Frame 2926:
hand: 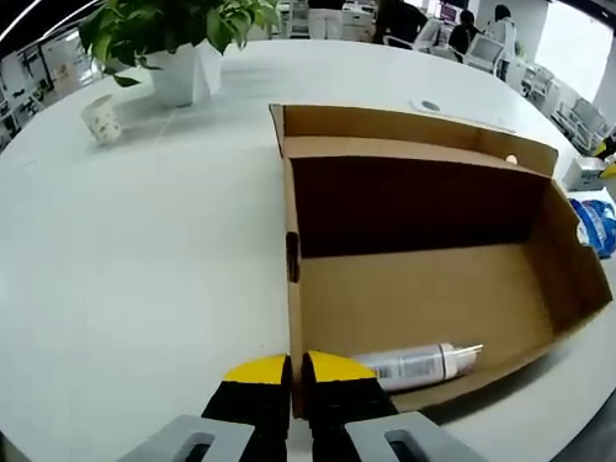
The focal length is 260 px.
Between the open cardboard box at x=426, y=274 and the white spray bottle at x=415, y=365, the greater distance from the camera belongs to the open cardboard box.
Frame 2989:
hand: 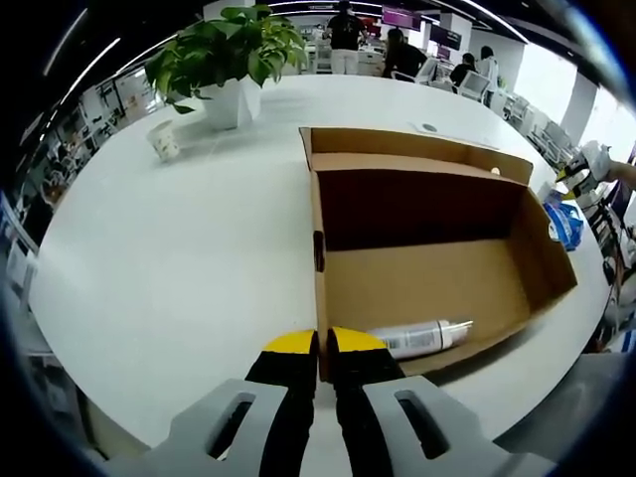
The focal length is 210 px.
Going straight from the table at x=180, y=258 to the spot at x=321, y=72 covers 3103 mm.
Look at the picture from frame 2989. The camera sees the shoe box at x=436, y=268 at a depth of 212 mm.
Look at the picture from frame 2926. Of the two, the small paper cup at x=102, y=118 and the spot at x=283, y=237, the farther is the small paper cup at x=102, y=118.
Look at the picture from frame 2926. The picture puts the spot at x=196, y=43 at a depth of 316 mm.
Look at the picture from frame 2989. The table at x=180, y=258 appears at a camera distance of 221 mm.
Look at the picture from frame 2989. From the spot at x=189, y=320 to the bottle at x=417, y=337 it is 224 mm.
